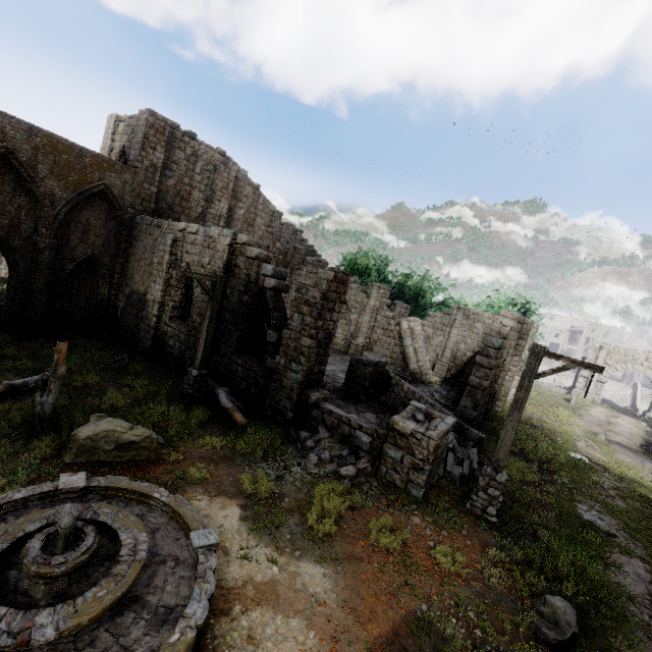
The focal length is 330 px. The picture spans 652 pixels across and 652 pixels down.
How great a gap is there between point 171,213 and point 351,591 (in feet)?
73.5

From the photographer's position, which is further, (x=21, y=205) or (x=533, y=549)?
(x=21, y=205)

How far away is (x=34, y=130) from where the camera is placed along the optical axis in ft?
48.9

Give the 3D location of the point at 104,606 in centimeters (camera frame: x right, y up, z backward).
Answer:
(-266, -337, -391)

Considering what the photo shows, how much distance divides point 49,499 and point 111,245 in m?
17.4

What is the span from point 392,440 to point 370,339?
16.9m

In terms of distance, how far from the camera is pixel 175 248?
1658cm

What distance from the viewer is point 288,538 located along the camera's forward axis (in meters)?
6.41

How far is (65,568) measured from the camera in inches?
160

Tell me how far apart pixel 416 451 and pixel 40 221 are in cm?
2001

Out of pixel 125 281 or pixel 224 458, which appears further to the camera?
pixel 125 281

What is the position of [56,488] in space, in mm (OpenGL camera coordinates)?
(-4724, -2848, -5715)

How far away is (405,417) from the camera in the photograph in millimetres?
9367

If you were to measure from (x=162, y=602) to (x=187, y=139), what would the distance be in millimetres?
23607

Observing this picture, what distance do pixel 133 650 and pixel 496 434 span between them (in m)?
15.7

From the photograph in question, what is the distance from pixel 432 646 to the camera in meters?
5.06

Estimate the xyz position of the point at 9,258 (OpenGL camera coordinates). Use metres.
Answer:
(-15.12, 3.24, -15.59)

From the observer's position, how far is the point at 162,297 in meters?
16.8

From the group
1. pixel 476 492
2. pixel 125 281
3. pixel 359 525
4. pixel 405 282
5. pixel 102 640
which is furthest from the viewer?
pixel 405 282

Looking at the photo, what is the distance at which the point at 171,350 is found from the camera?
53.5 ft

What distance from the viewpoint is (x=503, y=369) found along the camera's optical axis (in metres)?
17.8

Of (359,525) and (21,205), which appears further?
(21,205)

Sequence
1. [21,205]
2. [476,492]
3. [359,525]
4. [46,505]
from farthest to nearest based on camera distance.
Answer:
[21,205], [476,492], [359,525], [46,505]
